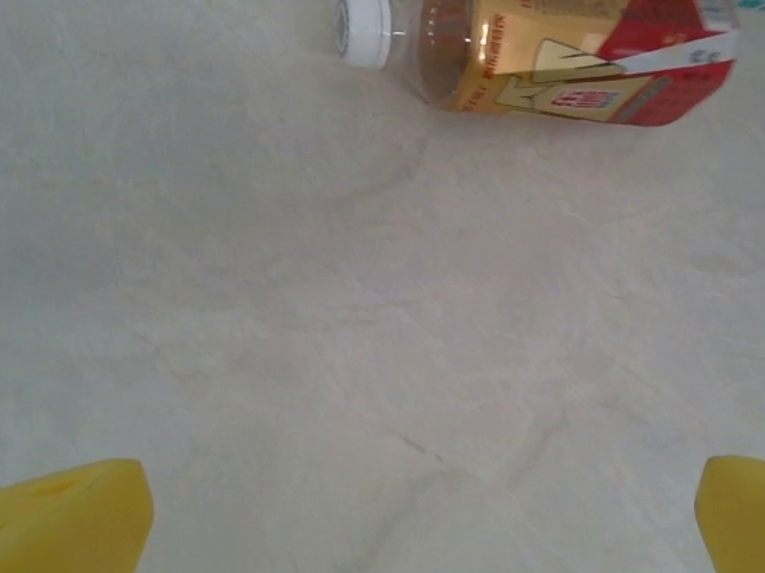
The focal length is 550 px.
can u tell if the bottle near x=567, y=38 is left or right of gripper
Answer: right
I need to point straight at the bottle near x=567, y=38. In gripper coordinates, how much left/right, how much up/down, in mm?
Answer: 61 mm to the right / 64 mm up
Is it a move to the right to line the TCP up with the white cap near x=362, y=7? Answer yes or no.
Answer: no
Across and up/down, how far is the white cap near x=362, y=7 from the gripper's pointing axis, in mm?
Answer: 22 mm to the left / 75 mm up
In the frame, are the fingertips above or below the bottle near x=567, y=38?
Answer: below
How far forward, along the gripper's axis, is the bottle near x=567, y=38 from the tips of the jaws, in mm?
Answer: 177 mm
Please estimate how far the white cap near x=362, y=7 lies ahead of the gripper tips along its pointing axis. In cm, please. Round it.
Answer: 17 cm
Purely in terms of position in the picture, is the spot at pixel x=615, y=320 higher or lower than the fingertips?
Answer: higher
